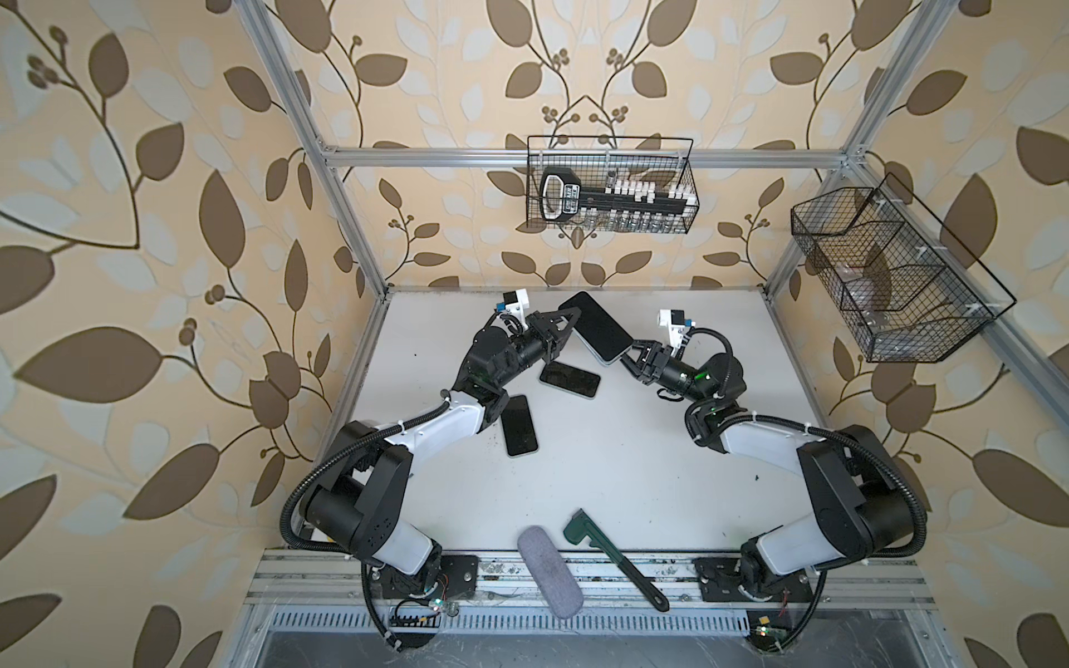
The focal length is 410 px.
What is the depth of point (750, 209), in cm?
105.2
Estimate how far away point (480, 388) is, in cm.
67.2
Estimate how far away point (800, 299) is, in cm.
116.2
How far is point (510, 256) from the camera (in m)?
1.175
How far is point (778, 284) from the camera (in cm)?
120.9
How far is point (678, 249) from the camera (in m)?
1.154
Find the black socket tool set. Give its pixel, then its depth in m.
(618, 205), 0.850 m
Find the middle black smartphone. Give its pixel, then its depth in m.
(551, 369), 1.046 m
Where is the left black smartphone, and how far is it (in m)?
(517, 421), 0.951 m
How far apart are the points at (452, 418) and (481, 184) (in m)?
0.646
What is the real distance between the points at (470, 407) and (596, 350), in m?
0.242
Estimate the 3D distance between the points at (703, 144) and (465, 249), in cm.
65.5
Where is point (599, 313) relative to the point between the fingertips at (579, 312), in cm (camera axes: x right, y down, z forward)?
3.7, 0.1, -0.4
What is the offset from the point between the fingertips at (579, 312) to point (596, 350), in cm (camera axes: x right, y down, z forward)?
2.6, 6.9, -4.3
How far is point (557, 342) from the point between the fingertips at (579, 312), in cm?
8.7
